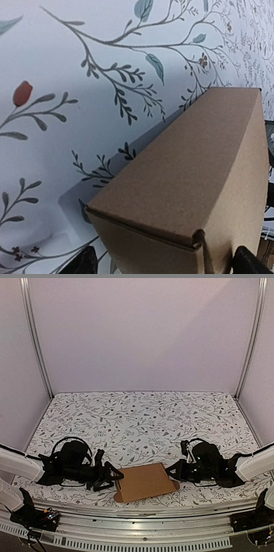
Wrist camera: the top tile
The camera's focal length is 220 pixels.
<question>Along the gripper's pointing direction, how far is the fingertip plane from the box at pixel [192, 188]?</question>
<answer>9mm</answer>
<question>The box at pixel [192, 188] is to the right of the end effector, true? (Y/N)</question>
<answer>Y</answer>
